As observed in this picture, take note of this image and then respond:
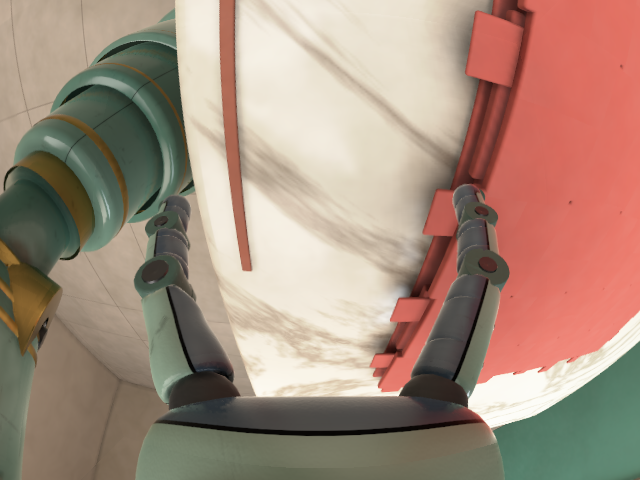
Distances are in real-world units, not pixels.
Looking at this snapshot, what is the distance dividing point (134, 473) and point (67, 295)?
6.996 feet

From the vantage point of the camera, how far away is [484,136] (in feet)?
0.421

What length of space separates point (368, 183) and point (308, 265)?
81 millimetres

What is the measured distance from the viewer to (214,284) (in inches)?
54.74

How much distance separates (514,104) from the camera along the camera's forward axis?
4.19 inches

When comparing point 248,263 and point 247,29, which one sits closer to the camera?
point 247,29

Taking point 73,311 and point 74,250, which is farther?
point 73,311

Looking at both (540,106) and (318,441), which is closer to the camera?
(318,441)

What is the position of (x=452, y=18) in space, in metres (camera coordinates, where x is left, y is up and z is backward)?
(-0.066, 0.110, -0.104)

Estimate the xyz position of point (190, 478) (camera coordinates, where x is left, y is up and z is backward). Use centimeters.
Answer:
(1.5, -2.7, -2.3)

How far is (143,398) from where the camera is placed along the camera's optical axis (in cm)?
265.7

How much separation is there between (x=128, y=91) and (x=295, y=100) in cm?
24.2

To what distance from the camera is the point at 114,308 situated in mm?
1621

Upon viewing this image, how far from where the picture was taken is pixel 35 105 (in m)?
0.706

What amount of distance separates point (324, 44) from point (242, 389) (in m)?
2.861

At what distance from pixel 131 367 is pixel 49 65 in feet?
9.222

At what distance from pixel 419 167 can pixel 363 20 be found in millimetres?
90

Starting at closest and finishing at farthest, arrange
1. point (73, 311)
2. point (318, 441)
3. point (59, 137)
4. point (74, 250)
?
point (318, 441) → point (59, 137) → point (74, 250) → point (73, 311)

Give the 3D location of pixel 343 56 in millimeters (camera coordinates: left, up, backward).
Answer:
(-11, 90, -122)

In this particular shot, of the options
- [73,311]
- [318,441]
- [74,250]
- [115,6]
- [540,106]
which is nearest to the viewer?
[318,441]

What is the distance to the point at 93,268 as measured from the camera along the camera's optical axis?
1.354 metres

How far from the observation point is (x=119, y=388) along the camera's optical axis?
8.764ft

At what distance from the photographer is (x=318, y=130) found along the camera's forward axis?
149 mm
